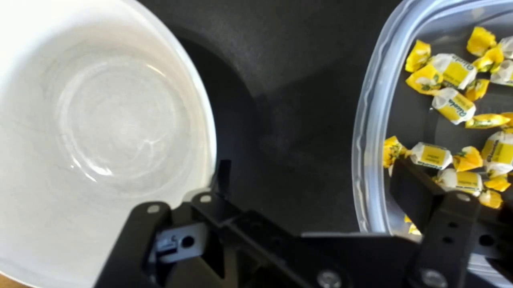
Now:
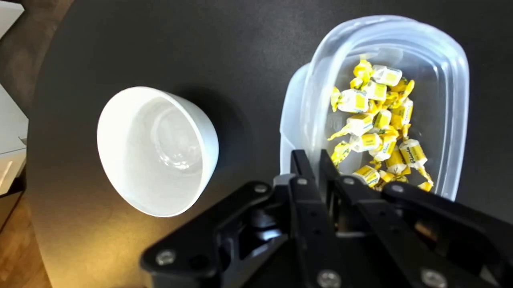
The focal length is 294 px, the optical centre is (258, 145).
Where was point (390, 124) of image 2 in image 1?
out of view
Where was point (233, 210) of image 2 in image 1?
on the gripper
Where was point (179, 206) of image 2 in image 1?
hidden
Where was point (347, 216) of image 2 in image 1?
on the gripper
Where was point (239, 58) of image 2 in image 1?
out of view
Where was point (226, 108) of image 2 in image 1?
[225, 71]
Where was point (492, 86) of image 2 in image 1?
out of view
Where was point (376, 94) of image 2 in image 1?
out of view
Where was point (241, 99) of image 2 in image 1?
[259, 56]
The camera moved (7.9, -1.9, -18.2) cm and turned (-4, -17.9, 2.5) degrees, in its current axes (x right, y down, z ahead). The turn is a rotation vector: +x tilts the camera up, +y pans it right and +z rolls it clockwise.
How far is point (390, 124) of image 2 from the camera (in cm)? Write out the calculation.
Match in image 1: out of view, so can't triangulate
Depth by eye ~ 21.5 cm
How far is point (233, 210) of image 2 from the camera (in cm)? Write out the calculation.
Match in image 1: it moves with the camera, so can't triangulate
Depth by eye ~ 10.8 cm
